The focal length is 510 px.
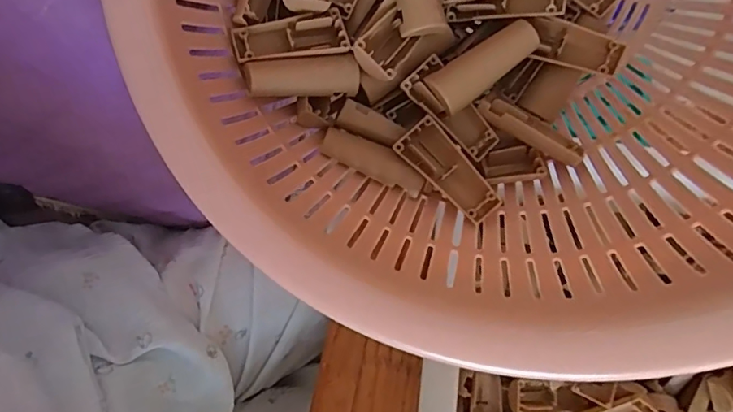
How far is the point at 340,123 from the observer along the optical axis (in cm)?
23.4

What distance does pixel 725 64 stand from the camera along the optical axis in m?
0.220

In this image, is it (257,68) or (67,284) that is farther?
(67,284)

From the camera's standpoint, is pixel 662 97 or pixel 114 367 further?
pixel 114 367

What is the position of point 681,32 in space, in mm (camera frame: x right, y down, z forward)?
(134, -75, 231)

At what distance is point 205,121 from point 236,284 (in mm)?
233

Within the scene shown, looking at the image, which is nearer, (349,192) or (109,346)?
(349,192)

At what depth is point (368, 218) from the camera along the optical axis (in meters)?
0.220

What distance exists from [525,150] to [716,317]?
10.4 centimetres

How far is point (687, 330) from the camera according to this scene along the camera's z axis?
16.2 centimetres

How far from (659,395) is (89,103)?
34.7 centimetres

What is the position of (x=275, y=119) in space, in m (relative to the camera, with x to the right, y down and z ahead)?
(-0.041, -0.039, 0.224)

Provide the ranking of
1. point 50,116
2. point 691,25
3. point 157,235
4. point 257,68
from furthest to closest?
1. point 157,235
2. point 50,116
3. point 691,25
4. point 257,68

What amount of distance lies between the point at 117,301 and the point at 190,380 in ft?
0.270

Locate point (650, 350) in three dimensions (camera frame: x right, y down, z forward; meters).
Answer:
(0.083, 0.042, 0.164)

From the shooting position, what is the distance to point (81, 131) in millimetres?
274

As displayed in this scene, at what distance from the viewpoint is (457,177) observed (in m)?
0.230

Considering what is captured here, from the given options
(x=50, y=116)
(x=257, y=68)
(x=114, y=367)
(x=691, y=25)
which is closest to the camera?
(x=257, y=68)

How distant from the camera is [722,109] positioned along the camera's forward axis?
0.217m

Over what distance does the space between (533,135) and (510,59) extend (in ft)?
0.113

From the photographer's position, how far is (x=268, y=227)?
7.38 inches

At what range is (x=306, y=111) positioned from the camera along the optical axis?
0.222 meters

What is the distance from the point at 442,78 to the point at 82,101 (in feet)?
0.580
